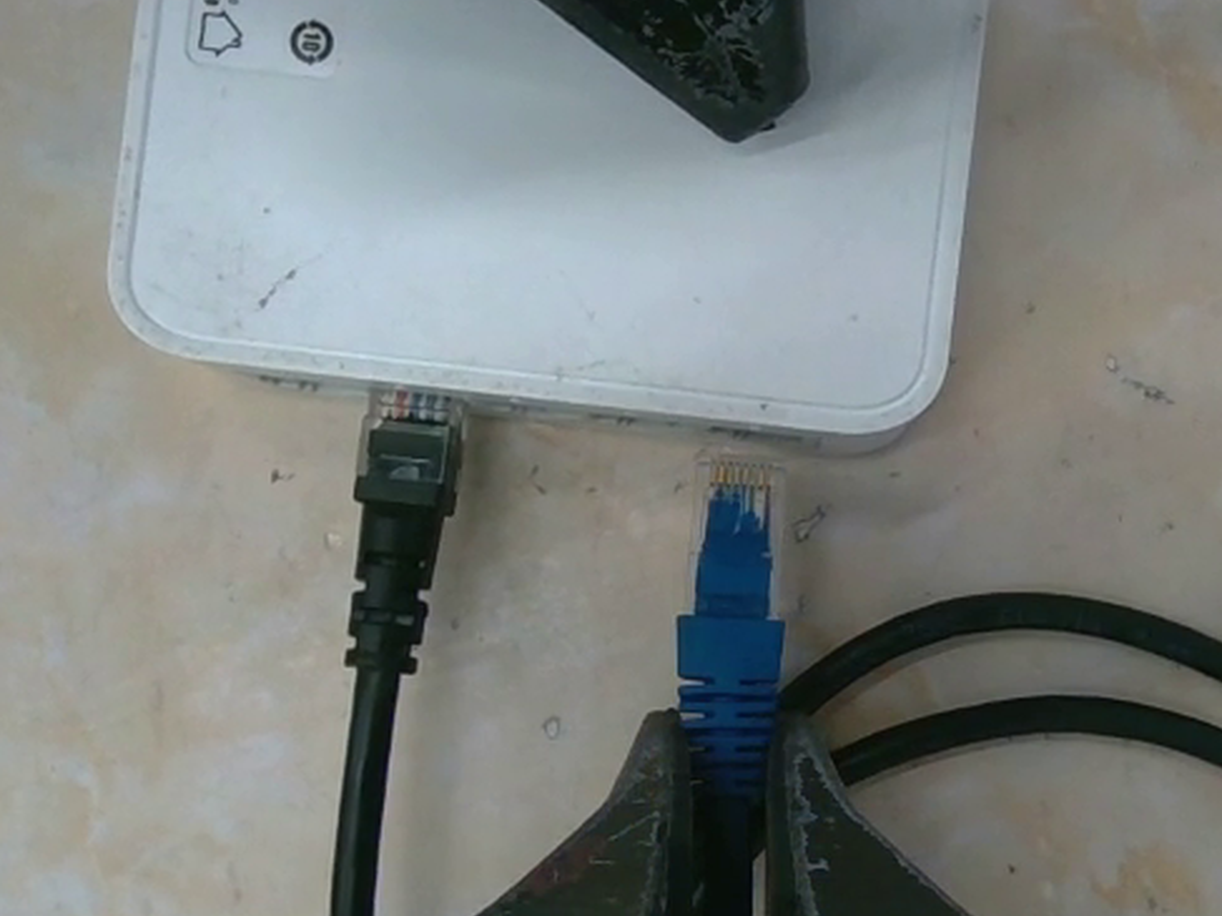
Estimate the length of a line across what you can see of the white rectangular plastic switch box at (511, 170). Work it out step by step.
True size ≈ 10.2 cm
Opposite edges: (126, 128), (961, 220)
Size in the image = √((961 - 126)² + (220 - 128)²) = 840 px
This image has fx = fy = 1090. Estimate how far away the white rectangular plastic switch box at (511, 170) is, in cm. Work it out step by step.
Depth = focal length × true size / size in the image = 1090 × 10.2 / 840 = 13.2 cm
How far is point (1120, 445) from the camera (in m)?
0.16
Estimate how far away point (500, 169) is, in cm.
13.1
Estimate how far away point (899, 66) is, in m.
0.13
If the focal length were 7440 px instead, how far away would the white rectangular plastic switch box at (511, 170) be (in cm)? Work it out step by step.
Depth = focal length × true size / size in the image = 7440 × 10.2 / 840 = 90.3 cm
